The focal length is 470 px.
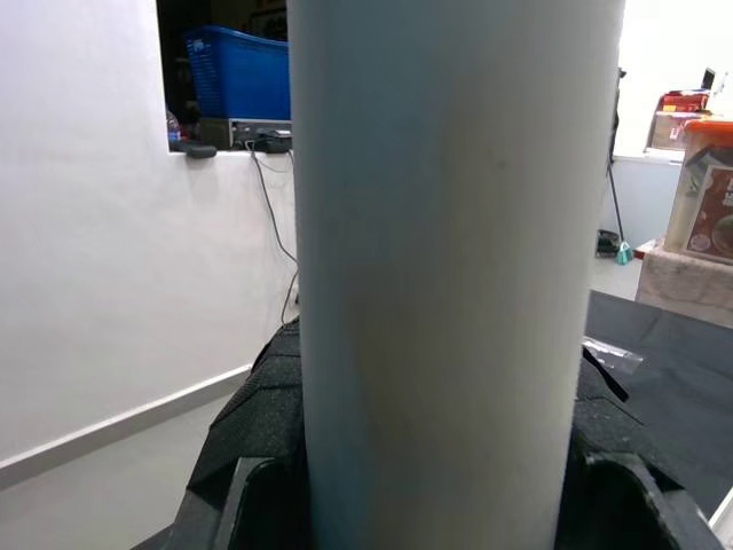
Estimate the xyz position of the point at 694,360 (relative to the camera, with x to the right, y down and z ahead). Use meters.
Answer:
(0.398, 0.112, 0.564)

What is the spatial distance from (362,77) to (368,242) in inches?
0.72

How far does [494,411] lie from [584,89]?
40 mm

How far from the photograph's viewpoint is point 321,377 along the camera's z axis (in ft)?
0.197

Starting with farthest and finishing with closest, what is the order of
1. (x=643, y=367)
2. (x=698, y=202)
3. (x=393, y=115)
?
(x=698, y=202)
(x=643, y=367)
(x=393, y=115)

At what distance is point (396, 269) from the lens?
0.054 metres

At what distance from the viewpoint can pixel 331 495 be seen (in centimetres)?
6.0

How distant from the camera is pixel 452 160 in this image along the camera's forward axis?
0.051 meters

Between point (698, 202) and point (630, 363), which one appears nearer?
point (630, 363)

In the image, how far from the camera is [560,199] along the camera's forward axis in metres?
0.054

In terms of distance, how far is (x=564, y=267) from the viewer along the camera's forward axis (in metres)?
0.057

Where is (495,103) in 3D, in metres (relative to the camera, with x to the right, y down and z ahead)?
(0.013, -0.018, 0.049)

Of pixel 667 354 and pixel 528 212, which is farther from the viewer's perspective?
pixel 667 354

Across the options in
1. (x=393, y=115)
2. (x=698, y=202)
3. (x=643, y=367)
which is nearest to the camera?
(x=393, y=115)

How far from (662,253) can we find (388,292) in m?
1.158

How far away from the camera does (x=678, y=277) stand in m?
0.992

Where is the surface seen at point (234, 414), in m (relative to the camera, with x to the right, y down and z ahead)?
(-0.020, 0.022, 0.068)

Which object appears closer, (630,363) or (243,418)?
(243,418)

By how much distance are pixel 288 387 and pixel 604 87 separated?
5.9 centimetres

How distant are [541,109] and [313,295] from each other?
0.035 meters

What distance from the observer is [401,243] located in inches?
2.11

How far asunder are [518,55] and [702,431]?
52.0cm

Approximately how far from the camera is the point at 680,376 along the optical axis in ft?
1.733
